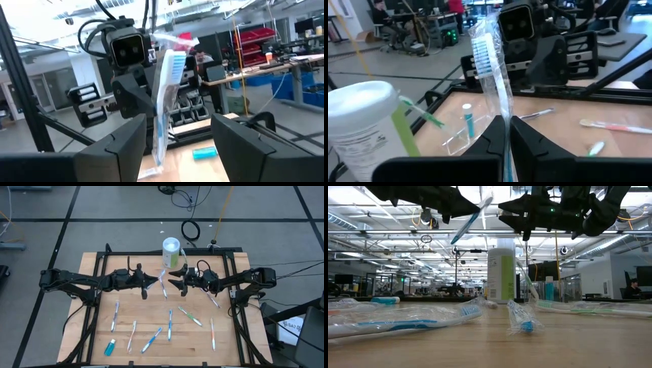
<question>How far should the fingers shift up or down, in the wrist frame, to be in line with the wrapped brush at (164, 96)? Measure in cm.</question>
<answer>0.1cm up.</answer>
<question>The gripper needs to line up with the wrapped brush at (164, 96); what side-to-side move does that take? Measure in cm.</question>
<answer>0.9cm left.</answer>
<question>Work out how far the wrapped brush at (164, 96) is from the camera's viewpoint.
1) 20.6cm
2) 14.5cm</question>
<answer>2) 14.5cm</answer>
